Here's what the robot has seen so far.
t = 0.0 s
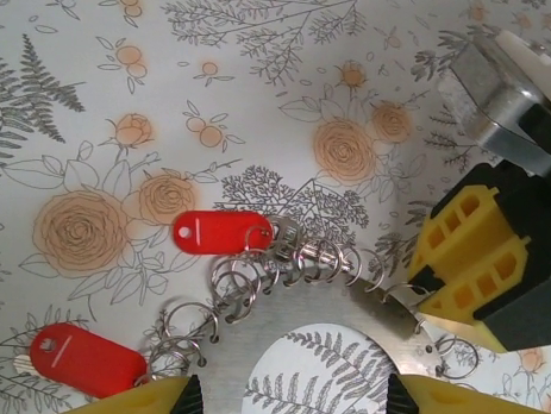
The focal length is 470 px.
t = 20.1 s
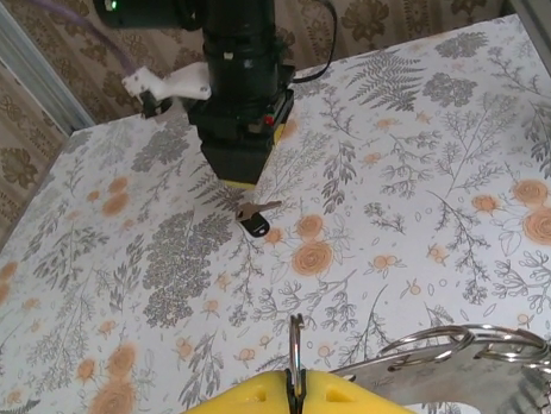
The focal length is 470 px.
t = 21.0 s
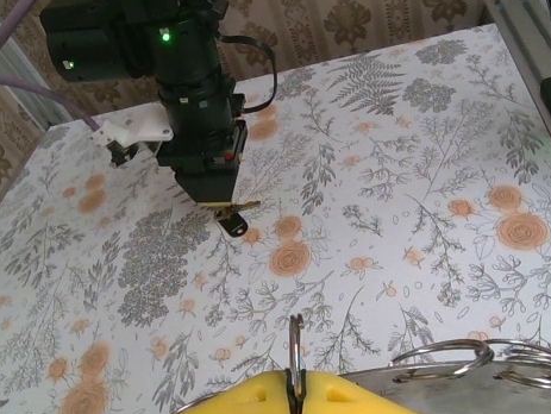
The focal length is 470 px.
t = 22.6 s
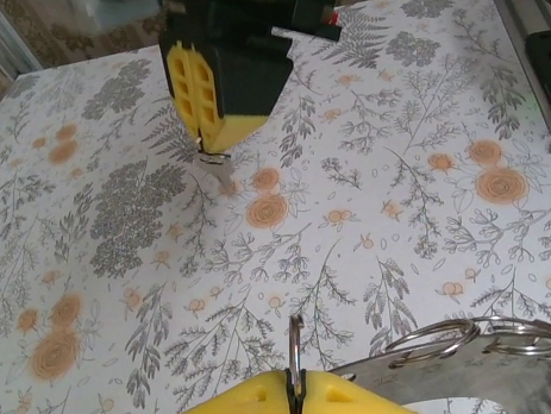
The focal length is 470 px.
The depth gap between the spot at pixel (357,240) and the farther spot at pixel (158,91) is 9.2 inches.
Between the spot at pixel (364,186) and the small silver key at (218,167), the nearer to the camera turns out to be the spot at pixel (364,186).
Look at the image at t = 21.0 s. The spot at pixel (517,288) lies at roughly 13.6 inches from the camera.
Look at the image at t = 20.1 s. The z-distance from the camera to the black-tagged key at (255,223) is 19.3 inches.
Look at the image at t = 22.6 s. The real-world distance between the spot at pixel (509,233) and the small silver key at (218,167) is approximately 11.1 inches.
